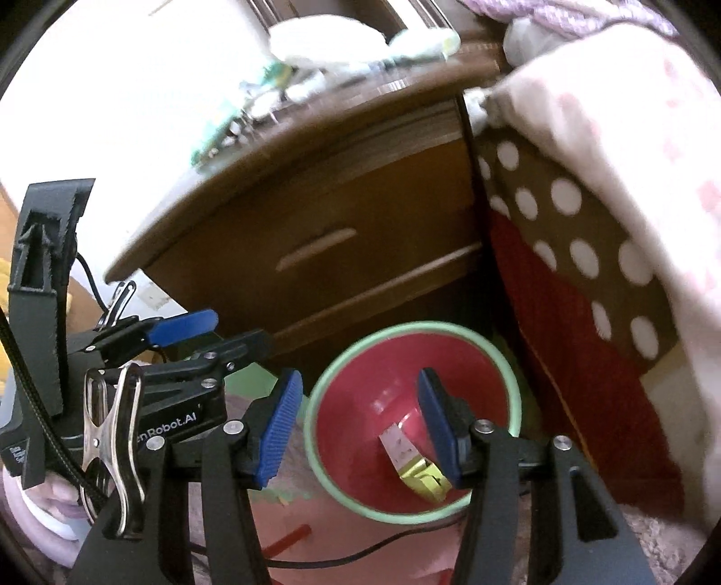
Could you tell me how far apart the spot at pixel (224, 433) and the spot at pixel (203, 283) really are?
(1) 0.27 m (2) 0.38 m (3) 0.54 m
1
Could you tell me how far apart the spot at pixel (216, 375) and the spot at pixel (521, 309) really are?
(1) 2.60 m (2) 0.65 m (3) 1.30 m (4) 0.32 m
4
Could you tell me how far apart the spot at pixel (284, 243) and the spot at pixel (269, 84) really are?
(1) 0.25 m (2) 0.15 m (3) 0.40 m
1
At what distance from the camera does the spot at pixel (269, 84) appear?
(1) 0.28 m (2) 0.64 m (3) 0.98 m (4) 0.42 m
1
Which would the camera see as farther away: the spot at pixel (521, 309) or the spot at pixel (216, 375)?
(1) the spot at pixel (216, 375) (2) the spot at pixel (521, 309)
2
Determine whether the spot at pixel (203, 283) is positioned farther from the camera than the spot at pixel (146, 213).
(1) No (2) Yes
1
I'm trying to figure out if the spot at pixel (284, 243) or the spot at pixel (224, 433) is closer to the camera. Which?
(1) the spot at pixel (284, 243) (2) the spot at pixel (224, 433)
2
